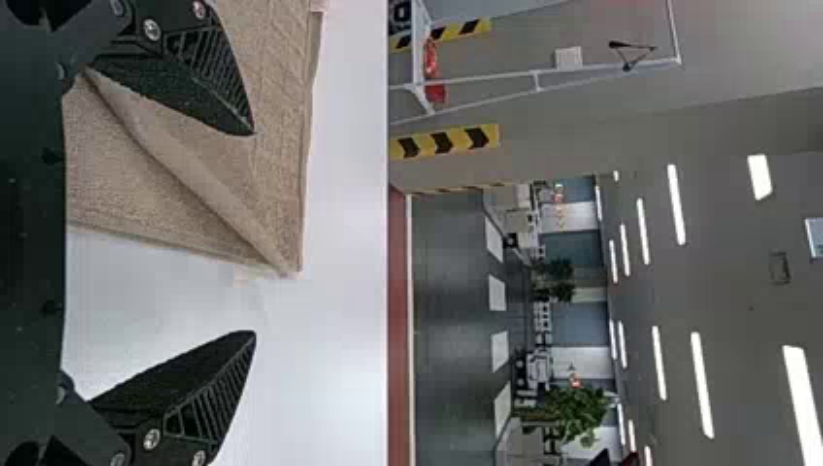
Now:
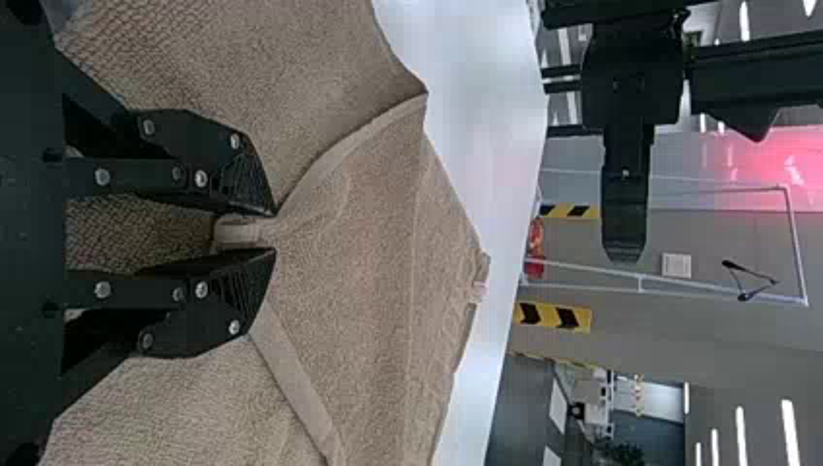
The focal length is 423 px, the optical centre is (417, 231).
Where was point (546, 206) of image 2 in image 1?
[437, 29]
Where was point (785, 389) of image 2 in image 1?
[667, 153]
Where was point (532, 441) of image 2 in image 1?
[476, 273]
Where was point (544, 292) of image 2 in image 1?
[451, 116]
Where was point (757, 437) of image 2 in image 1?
[654, 218]
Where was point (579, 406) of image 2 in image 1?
[512, 237]
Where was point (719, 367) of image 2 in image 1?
[615, 149]
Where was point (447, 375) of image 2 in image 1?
[301, 86]
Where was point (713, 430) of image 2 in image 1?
[621, 224]
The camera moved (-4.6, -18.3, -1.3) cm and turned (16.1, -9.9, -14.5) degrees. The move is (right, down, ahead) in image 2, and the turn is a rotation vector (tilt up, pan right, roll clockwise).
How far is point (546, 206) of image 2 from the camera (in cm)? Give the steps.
Match in image 1: (437, 29)
Lens distortion: small
With the camera's turn undone = (437, 29) rotated by (-16.1, 9.9, 14.5) degrees = (540, 175)
Parallax in y = 175 − 206 = -31 px
Pixels from centre = 175 − 231 = -56 px
Depth = (focal length × move down − pixels from centre × move ahead) ÷ parallax = (423 × (-18.3) − (-56) × (-1.3)) ÷ (-31) = (-7740.9 − 72.8) ÷ (-31) = -7813.7 ÷ (-31) = 252.1 cm
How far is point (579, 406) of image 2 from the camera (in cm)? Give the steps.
Match in image 1: (512, 237)
Lens distortion: small
With the camera's turn undone = (512, 237) rotated by (-16.1, 9.9, 14.5) degrees = (579, 400)
Parallax in y = 400 − 406 = -6 px, too small to triangulate
Depth ≈ 803.5 cm
